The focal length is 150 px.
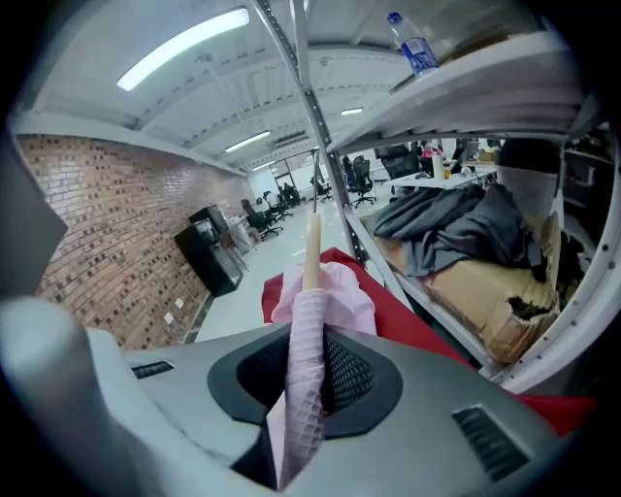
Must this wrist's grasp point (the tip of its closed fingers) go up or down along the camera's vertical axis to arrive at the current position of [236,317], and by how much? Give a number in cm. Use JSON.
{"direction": "down", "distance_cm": 82.4}

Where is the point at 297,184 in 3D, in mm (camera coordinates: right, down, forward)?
(-464, -2594, 5523)

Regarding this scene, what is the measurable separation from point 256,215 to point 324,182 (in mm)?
3314

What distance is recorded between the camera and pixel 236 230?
3.113 metres

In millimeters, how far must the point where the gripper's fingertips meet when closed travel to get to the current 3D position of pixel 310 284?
28

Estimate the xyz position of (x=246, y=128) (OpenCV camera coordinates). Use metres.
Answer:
(-1.707, -3.343, 3.166)

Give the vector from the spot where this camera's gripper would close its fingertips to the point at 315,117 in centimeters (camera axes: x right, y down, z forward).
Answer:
(3.0, -49.3, 28.3)

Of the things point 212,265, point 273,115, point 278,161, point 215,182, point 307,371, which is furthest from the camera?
point 278,161

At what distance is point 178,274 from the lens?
161.8 cm

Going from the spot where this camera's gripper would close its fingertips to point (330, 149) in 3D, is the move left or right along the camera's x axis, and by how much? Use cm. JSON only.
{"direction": "right", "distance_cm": 7.8}

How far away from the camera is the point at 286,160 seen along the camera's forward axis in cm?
506.6

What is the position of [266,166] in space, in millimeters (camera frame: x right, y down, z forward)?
(-1609, -3155, 4969)

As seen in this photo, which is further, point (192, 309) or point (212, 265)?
point (212, 265)

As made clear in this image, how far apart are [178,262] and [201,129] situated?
312.9 centimetres

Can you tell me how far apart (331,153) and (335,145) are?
0.055 m

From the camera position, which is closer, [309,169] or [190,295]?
[190,295]

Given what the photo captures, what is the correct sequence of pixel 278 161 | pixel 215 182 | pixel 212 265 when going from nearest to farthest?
1. pixel 212 265
2. pixel 215 182
3. pixel 278 161

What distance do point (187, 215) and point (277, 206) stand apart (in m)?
3.484

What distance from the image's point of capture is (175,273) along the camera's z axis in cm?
156.8

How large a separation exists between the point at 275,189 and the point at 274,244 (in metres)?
2.963

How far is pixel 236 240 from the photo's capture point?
338.6 centimetres

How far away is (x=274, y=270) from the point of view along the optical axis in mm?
2476

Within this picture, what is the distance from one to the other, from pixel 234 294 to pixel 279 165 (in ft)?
16.280

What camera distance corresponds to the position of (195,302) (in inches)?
69.07

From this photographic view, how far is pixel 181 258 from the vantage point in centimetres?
178.0

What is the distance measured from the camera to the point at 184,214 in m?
2.096

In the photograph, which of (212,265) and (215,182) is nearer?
(212,265)
